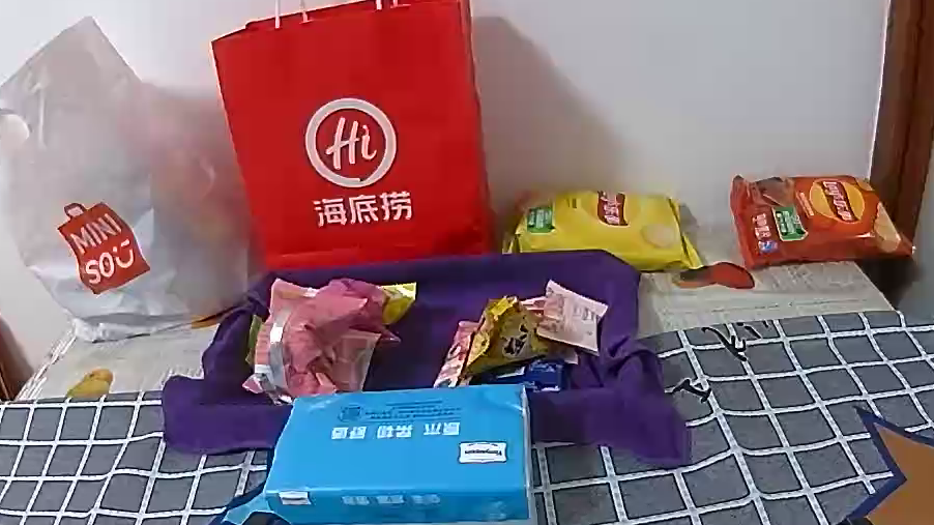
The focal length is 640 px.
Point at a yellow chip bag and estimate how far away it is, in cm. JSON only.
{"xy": [637, 227], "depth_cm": 62.4}
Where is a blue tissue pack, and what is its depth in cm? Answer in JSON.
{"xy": [406, 465], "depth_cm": 34.9}
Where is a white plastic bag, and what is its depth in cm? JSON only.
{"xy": [124, 207], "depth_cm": 48.5}
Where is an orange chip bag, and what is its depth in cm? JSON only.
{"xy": [786, 216], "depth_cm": 63.5}
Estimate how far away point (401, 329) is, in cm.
54.9
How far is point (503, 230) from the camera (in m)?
0.691
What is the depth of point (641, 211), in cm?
64.2
